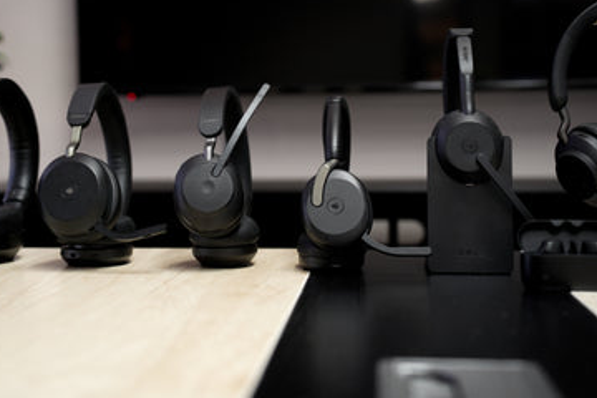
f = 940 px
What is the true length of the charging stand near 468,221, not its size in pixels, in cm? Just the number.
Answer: 13.0
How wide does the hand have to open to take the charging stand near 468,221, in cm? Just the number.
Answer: 7.7
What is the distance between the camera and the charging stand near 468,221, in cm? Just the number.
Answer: 86.2
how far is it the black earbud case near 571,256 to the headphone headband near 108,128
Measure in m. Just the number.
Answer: 0.476
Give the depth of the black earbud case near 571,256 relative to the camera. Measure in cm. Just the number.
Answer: 79.7
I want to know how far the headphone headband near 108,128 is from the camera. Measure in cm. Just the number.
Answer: 98.2
